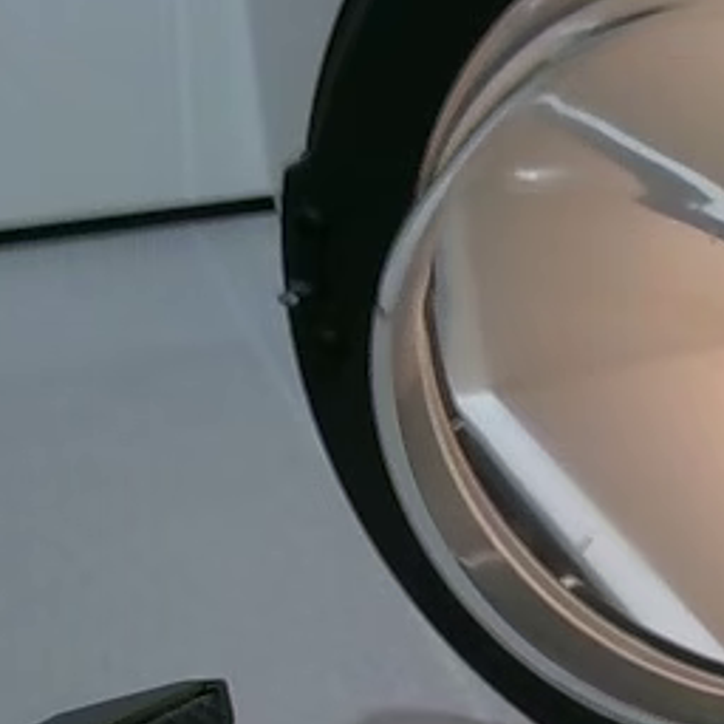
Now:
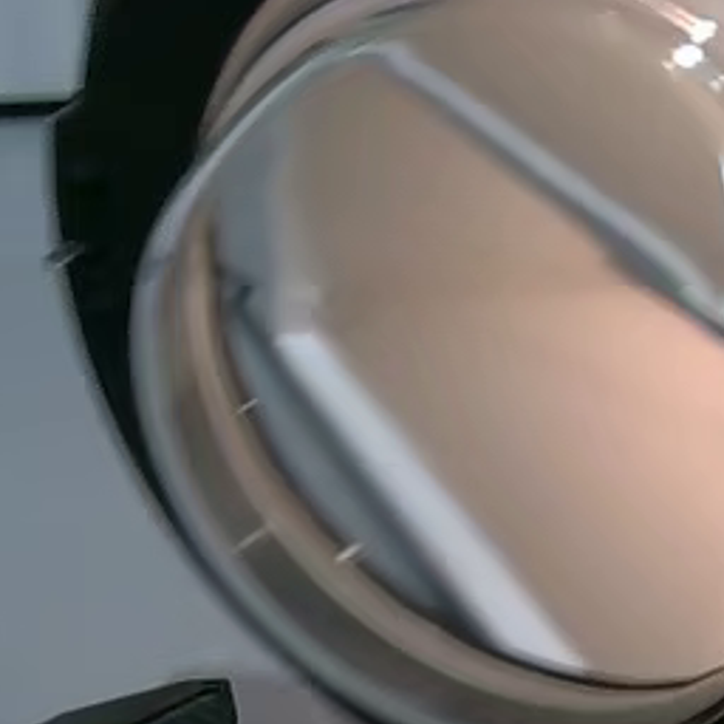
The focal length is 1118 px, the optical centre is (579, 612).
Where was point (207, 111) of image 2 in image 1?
[427, 145]
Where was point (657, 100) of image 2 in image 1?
out of view
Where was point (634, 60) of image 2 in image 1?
out of view
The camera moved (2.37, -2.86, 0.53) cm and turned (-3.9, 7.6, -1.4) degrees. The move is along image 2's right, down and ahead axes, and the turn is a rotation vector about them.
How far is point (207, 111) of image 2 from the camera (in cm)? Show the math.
Same point in image 1: (427, 145)
Lens distortion: small
Corrected for the turn = (427, 145) rotated by (3.9, -7.6, 1.4) degrees = (278, 33)
Parallax in y = 33 - 111 = -78 px
Pixels from centre = 33 - 612 = -579 px
Depth = (focal length · move down - pixels from centre · move ahead) / parallax = (1118 · (-2.86) - (-579) · 0.53) / (-78) = (-3197.48 - (-306.87)) / (-78) = -2890.61 / (-78) = 37.1 cm
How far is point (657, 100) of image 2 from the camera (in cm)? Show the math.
Same point in image 1: out of view, so can't triangulate
Depth by eye ≈ 30.6 cm
